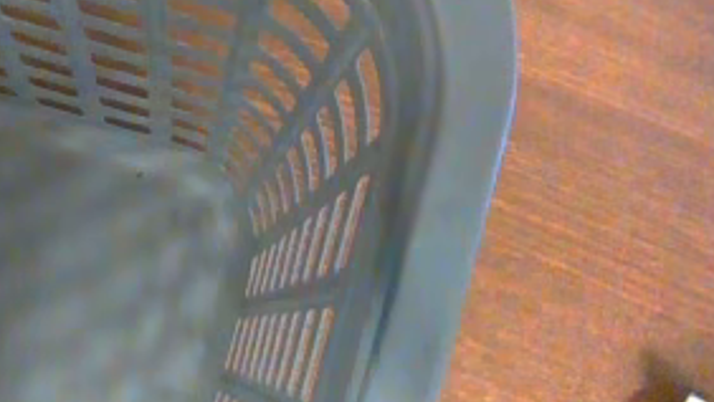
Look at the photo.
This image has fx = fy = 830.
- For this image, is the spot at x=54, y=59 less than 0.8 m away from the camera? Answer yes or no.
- Yes.
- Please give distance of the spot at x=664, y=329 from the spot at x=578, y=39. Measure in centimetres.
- 17.5 cm.
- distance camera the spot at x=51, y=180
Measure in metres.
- 0.415 m.
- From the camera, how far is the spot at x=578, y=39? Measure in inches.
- 20.3 in.
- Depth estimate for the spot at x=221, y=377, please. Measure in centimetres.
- 40.4 cm.
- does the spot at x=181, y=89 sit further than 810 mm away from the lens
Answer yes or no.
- No.
